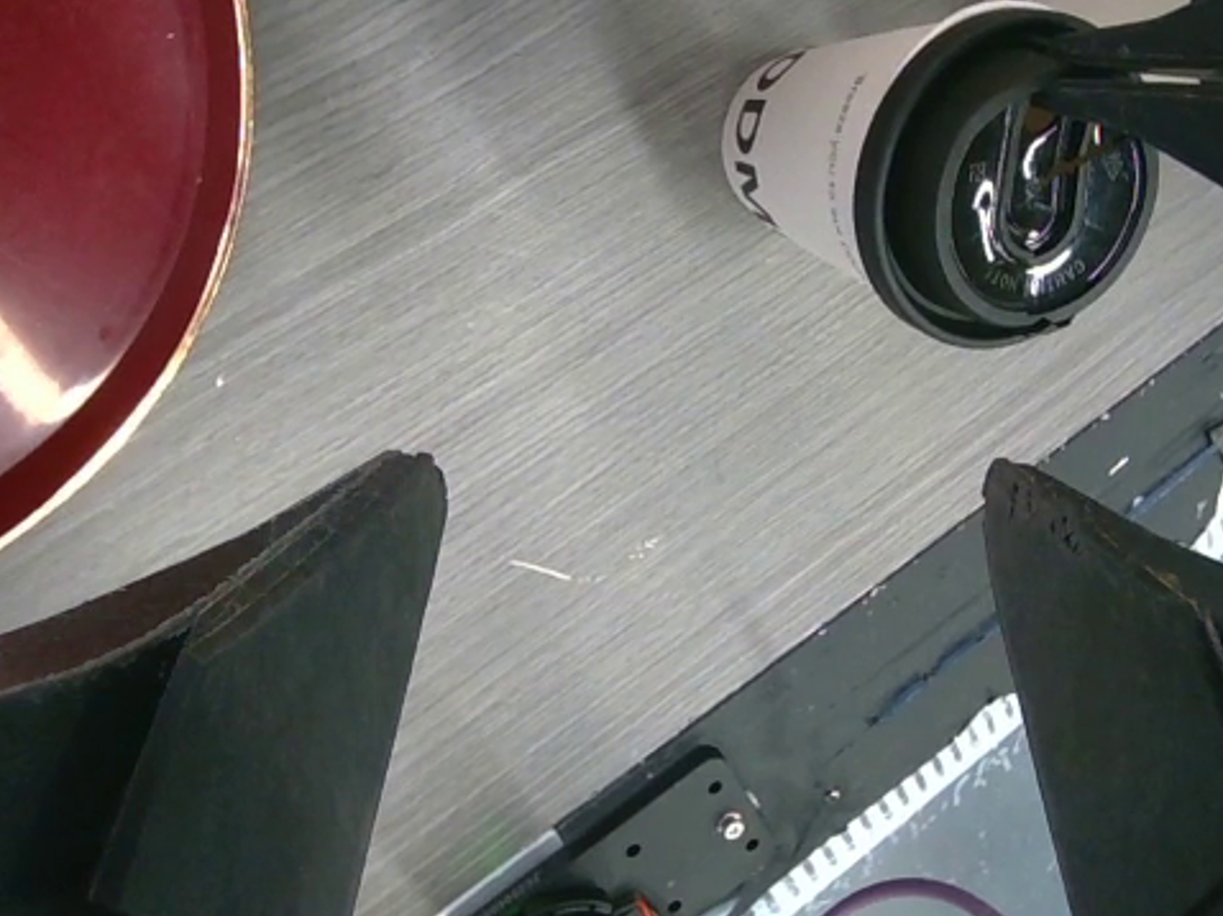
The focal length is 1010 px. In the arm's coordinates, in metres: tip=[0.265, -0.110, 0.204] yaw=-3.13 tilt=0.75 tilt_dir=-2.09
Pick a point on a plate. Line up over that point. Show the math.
Plate: pixel (78, 70)
Going straight down, the gripper lands at: (456, 271)
Offset right in the image ≈ -0.094 m
Offset up in the image ≈ 0.060 m
Image right, in the arm's axes = (cos(yaw), sin(yaw)) = (cos(-3.13), sin(-3.13)) = (-1.000, -0.012)
Image up, in the arm's axes = (-sin(yaw), cos(yaw)) = (0.012, -1.000)
Move = offset right × image right + offset up × image up = -0.094 × (-1.000, -0.012) + 0.060 × (0.012, -1.000) = (0.095, -0.059) m
Target = tip + move = (0.265, -0.110) + (0.095, -0.059) = (0.360, -0.169) m
Distance to move = √(0.095² + (-0.059)²) = 0.112 m
Lined up to begin with (within 0.02 m)? 0.112 ≥ 0.02, so no
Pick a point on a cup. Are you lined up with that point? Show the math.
Cup: pixel (896, 152)
Going straight down, the gripper lands at: (456, 271)
Offset right in the image ≈ 0.084 m
Offset up in the image ≈ 0.040 m
Image right, in the arm's axes = (cos(yaw), sin(yaw)) = (cos(-3.13), sin(-3.13)) = (-1.000, -0.012)
Image up, in the arm's axes = (-sin(yaw), cos(yaw)) = (0.012, -1.000)
Move = offset right × image right + offset up × image up = 0.084 × (-1.000, -0.012) + 0.040 × (0.012, -1.000) = (-0.084, -0.041) m
Target = tip + move = (0.265, -0.110) + (-0.084, -0.041) = (0.181, -0.151) m
Distance to move = √((-0.084)² + (-0.041)²) = 0.093 m
Lined up (within 0.02 m)? 0.093 ≥ 0.02, so no
